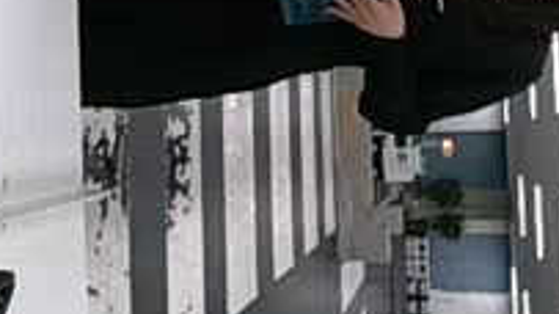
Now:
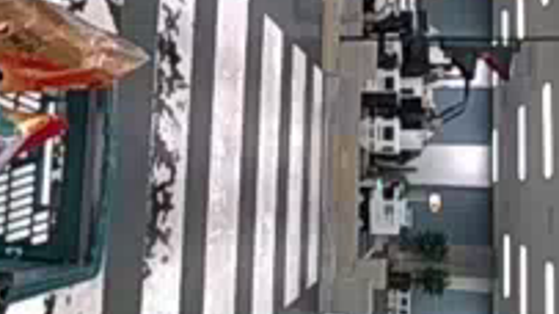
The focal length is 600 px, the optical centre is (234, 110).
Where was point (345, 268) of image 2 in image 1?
[362, 214]
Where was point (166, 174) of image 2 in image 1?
[181, 128]
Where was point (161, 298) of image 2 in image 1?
[185, 248]
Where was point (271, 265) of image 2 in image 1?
[289, 215]
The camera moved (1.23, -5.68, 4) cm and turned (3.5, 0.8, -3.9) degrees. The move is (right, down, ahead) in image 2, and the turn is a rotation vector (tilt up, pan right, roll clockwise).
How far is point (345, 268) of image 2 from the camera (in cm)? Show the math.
Match in image 1: (362, 214)
Lens distortion: small
With the camera's turn undone = (362, 214) rotated by (-3.5, -0.8, 3.9) degrees = (346, 260)
Shift in y = 260 - 268 = -8 px, too small to triangulate
Depth by eye: about 711.8 cm
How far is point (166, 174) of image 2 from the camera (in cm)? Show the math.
Match in image 1: (181, 128)
Lens distortion: small
With the camera's turn undone = (181, 128) rotated by (-3.5, -0.8, 3.9) degrees = (170, 161)
Shift in y = 161 - 174 = -13 px
Pixels from centre = 161 - 110 = 51 px
Depth = (focal length * move down - pixels from centre * move ahead) / shift = (600 * (-5.68) - 51 * 4) / (-13) = (-3408 - 204) / (-13) = -3612 / (-13) = 277.8 cm
